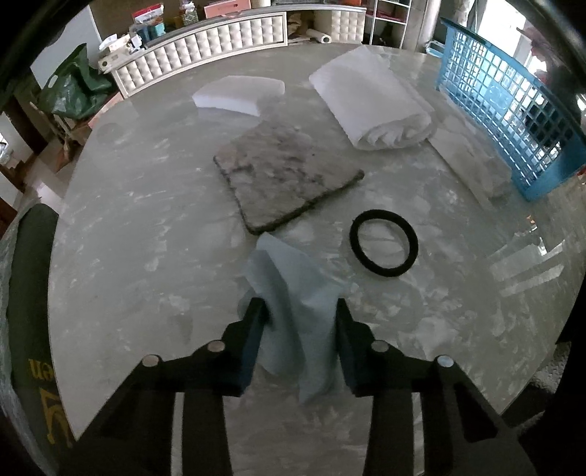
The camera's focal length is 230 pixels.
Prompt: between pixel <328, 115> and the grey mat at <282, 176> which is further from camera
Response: pixel <328, 115>

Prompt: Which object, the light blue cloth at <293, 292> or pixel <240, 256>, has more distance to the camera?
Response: pixel <240, 256>

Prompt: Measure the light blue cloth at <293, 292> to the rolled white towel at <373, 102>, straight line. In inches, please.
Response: about 6.7 in

